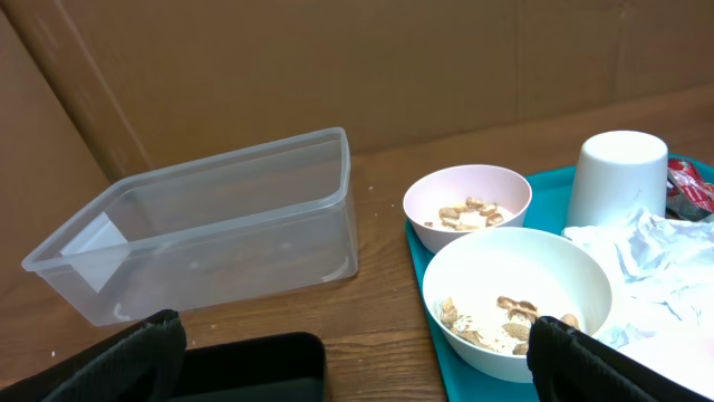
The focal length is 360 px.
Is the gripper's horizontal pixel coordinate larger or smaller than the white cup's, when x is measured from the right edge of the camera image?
Larger.
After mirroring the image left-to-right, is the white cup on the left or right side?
Left.
